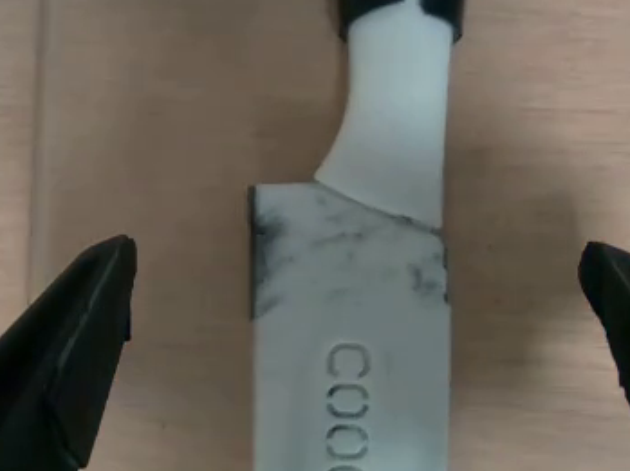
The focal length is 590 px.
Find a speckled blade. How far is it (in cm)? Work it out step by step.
Pixel: (351, 300)
Endpoints: (255, 384), (448, 382)
Size in the image = sqrt((448 - 255)**2 + (384 - 382)**2) = 193 px
Physical size ~ 4.6 cm
Depth = focal length * physical size / size in the image = 590 * 4.6 / 193 = 14.1 cm
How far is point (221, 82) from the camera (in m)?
0.159
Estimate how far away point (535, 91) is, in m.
0.161
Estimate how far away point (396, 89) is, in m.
0.144
